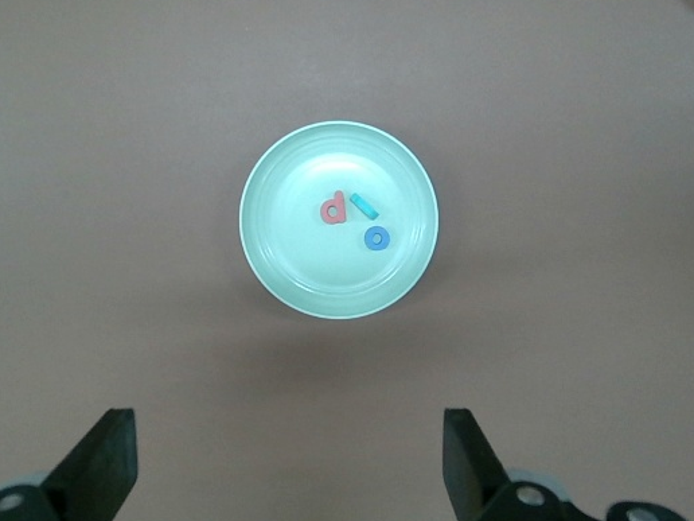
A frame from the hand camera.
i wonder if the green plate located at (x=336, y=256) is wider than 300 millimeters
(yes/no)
No.
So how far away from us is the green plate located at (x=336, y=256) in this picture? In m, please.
Its depth is about 0.54 meters.
